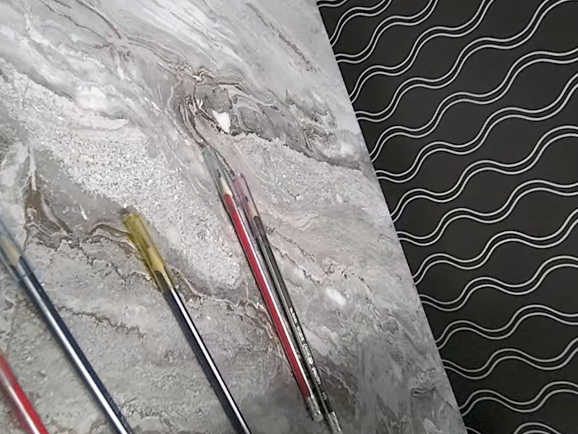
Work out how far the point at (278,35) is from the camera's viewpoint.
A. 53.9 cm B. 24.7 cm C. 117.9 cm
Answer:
A.
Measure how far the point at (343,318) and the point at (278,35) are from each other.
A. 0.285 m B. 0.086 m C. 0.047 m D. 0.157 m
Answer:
A.
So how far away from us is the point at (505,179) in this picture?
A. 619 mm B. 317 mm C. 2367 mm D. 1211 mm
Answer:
A.
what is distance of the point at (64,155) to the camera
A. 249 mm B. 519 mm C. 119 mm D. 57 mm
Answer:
A.
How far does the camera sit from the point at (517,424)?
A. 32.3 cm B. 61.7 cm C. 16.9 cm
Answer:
B.
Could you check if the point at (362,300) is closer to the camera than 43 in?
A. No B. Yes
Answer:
B.
